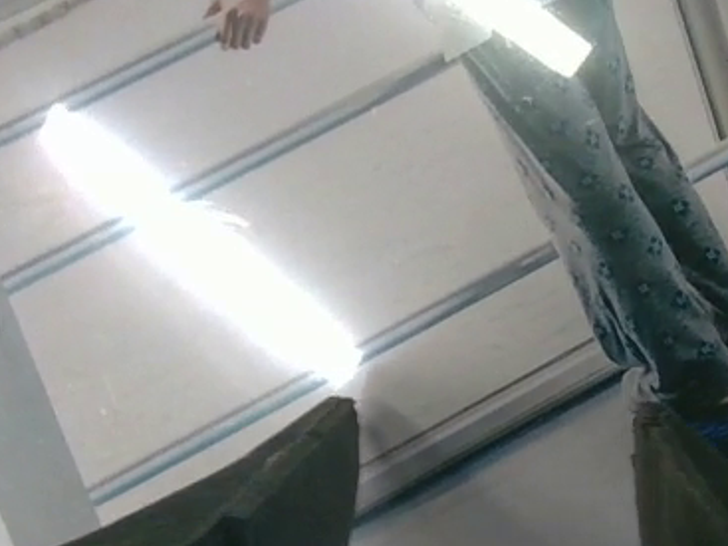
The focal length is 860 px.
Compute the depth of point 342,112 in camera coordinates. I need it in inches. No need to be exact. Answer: 6 in
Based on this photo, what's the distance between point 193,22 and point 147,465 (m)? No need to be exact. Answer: 0.08 m
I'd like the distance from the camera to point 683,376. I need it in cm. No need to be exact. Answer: 14 cm
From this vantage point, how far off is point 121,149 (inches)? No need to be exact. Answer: 7 in
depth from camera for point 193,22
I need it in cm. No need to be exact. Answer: 16 cm
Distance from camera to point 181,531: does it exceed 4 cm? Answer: Yes
